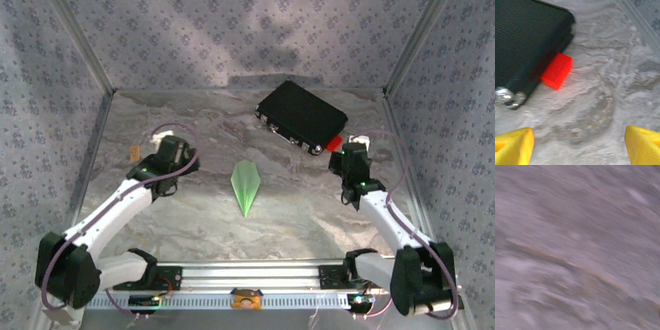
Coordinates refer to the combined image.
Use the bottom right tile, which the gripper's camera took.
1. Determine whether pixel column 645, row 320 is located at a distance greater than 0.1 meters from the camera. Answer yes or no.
Yes
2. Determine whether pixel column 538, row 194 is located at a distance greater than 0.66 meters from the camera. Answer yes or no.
No
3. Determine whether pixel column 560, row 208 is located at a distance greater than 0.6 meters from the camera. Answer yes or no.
No
